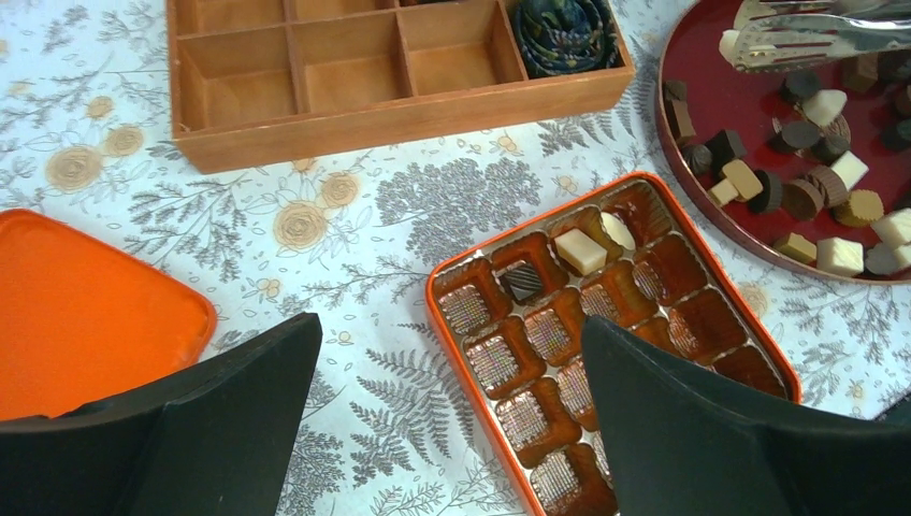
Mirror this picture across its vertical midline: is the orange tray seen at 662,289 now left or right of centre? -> Left.
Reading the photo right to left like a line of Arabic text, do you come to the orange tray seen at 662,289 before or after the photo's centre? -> Before.
